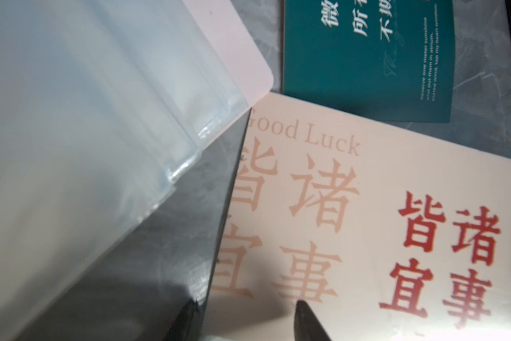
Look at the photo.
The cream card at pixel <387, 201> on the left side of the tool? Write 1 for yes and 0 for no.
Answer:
0
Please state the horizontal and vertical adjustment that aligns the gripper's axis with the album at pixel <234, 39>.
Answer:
left by 0.005 m / up by 0.084 m
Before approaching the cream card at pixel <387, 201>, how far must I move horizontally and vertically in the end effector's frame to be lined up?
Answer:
right by 0.059 m / up by 0.027 m
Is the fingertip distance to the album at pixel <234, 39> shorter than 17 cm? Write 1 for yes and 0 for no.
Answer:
1
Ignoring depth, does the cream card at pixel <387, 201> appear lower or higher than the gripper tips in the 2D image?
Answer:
higher
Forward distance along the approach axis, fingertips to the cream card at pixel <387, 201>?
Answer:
0.029 m
